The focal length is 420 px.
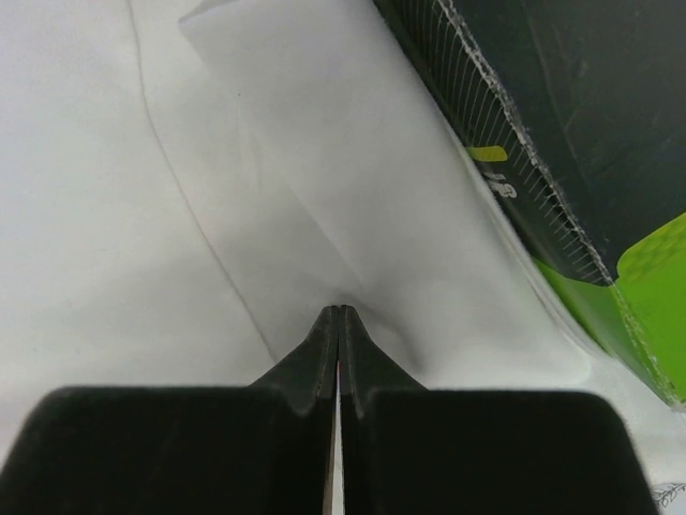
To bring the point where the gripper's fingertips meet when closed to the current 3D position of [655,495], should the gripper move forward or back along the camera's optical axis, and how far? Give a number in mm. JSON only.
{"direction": "forward", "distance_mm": 30}

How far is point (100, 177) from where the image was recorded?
0.134 metres

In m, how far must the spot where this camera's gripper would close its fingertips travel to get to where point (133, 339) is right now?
0.076

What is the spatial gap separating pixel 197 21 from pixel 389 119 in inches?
2.42

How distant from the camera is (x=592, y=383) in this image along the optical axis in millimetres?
142

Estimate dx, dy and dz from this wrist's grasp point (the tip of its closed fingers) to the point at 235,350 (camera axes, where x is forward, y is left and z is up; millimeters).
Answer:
(4, 38, -13)

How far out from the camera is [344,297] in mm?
145

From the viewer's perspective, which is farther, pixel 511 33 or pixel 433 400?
pixel 511 33

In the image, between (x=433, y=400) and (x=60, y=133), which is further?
(x=60, y=133)

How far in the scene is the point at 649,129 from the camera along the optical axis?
0.275 ft

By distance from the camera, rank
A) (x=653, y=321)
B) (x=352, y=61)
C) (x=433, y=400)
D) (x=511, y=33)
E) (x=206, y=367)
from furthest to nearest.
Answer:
(x=206, y=367), (x=352, y=61), (x=653, y=321), (x=511, y=33), (x=433, y=400)

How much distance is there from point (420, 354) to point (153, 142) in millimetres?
112

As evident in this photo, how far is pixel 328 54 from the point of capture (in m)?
0.120

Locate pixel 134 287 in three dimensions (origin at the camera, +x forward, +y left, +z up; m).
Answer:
(0.146, 0.073, -0.009)

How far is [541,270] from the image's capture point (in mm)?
121

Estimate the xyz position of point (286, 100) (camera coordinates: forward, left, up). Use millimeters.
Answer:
(124, 17, 48)

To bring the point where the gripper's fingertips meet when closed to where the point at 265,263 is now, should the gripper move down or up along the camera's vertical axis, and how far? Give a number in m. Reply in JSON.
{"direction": "up", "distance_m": 0.019}

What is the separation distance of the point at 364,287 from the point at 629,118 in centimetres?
8.6

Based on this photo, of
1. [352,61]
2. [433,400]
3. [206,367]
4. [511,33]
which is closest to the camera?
[433,400]

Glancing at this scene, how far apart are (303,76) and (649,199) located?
9.3cm

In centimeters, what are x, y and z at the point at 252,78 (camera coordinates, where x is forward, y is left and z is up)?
(12.3, 2.7, 5.4)

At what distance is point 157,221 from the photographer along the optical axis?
0.137 m

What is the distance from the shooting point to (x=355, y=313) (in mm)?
133

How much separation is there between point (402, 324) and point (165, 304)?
83 millimetres

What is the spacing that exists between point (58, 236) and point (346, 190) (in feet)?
0.320

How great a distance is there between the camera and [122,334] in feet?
0.500

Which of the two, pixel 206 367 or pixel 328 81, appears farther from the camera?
pixel 206 367
